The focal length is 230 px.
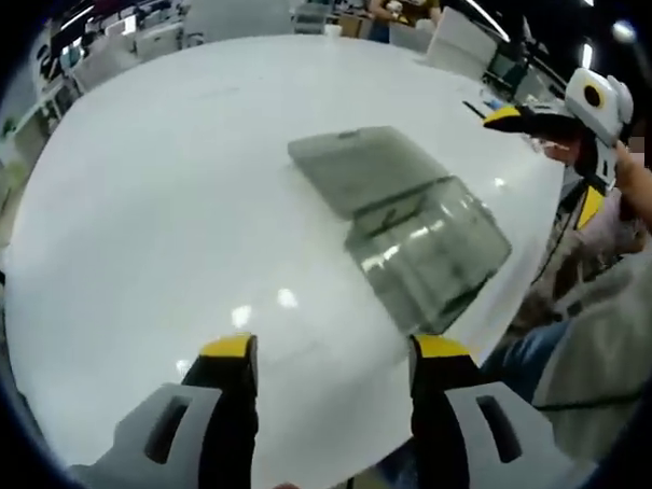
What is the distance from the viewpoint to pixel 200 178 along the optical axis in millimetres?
229

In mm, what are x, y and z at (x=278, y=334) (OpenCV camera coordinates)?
(-38, 71, 170)

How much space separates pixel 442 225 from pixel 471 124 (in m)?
0.442

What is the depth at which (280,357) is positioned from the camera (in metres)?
0.161

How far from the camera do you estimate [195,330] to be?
0.157 m

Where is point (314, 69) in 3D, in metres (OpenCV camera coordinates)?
(-0.031, -0.428, 0.442)

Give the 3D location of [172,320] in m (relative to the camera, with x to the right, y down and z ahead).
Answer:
(-0.130, 0.065, 0.155)

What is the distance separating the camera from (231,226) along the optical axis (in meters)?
0.207

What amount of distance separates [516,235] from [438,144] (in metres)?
0.213

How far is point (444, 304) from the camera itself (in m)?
0.206

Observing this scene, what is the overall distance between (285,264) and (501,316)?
261mm

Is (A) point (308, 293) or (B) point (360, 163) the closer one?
(A) point (308, 293)

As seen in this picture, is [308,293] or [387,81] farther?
[387,81]

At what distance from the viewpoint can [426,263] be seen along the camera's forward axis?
0.739ft

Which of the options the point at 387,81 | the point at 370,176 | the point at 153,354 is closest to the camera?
the point at 153,354

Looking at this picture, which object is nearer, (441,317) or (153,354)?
(153,354)

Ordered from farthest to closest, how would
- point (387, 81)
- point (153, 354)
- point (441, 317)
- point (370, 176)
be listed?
point (387, 81) > point (370, 176) > point (441, 317) > point (153, 354)

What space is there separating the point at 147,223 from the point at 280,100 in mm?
291

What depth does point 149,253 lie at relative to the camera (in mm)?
176

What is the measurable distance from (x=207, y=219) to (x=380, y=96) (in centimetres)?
43.0

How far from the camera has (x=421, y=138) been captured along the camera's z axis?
34.9 cm

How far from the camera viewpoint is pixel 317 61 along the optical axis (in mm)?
481

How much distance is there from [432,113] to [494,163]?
18.1 cm
